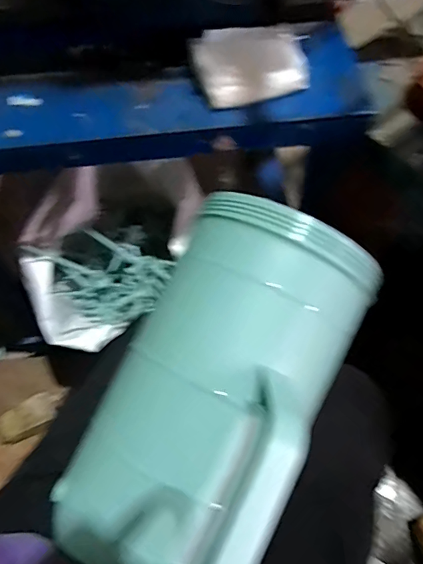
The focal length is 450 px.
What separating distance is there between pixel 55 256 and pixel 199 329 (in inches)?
20.75

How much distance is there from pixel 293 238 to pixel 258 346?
0.285 ft

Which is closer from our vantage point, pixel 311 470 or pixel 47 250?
pixel 311 470

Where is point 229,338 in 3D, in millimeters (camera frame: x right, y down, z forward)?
(13, 40, 324)

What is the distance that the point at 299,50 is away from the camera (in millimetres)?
532

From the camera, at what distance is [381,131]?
61.0cm

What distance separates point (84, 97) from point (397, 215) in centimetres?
44.9

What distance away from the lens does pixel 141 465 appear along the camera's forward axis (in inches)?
12.05

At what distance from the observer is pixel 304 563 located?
0.368m

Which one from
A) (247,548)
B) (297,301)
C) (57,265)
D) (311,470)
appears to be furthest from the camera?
(57,265)

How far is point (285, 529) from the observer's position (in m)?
0.373

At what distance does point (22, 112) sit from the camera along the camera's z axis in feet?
1.856

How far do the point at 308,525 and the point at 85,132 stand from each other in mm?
478

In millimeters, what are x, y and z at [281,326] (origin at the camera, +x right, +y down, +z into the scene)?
(51, 33, 333)

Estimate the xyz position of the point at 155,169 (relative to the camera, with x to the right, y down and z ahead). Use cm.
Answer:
(-9.5, -19.1, 77.4)

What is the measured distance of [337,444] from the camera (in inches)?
15.23

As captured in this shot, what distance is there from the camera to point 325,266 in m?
0.343

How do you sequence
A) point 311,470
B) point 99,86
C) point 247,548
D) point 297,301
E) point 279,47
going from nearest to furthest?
point 247,548, point 297,301, point 311,470, point 279,47, point 99,86

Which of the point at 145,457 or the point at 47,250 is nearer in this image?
the point at 145,457

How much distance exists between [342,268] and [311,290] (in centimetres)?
3.0

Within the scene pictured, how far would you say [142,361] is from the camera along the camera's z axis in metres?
0.343

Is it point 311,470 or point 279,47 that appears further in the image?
point 279,47

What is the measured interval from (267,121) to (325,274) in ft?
0.875
